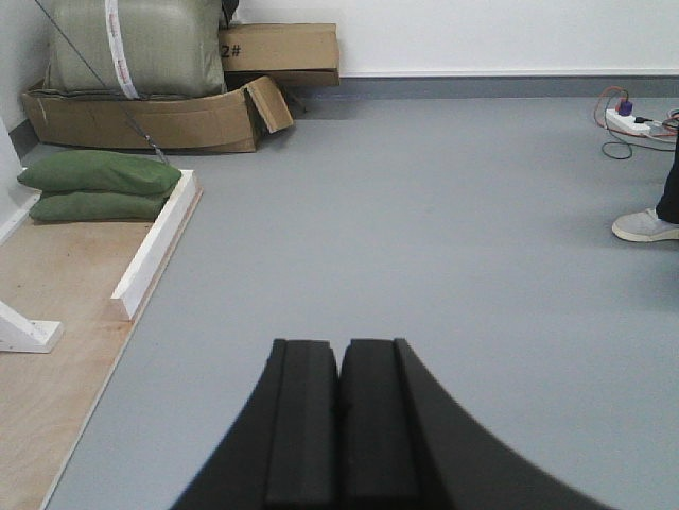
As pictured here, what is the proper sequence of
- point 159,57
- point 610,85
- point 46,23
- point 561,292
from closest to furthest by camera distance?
point 561,292 → point 159,57 → point 46,23 → point 610,85

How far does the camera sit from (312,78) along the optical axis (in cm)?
224.7

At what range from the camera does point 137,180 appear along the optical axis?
1664mm

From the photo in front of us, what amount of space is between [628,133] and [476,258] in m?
1.13

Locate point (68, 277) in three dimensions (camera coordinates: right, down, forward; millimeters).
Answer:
(-778, 116, 1524)

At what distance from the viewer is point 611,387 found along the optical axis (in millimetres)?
1192

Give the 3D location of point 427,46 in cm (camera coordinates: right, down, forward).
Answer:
(40.9, -88.5, 243.8)

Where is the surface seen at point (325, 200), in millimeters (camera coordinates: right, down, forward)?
(-47, -132, 1860)

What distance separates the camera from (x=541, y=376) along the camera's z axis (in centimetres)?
121.8

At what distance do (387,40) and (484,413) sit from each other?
182.7cm

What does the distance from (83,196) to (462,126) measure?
153.0 centimetres

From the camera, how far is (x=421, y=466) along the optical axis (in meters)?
0.09

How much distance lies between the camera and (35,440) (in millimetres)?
1104

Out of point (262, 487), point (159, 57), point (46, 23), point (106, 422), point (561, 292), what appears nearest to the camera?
point (262, 487)

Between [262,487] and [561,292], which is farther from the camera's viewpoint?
[561,292]

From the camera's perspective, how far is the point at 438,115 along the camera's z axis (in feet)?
7.92

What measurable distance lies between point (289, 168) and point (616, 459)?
1437 mm

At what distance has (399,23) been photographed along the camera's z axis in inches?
93.82

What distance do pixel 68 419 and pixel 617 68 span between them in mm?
2573

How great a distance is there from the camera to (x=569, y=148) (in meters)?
2.12

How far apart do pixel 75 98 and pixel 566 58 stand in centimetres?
211.6

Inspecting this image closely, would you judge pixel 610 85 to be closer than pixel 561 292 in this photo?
No
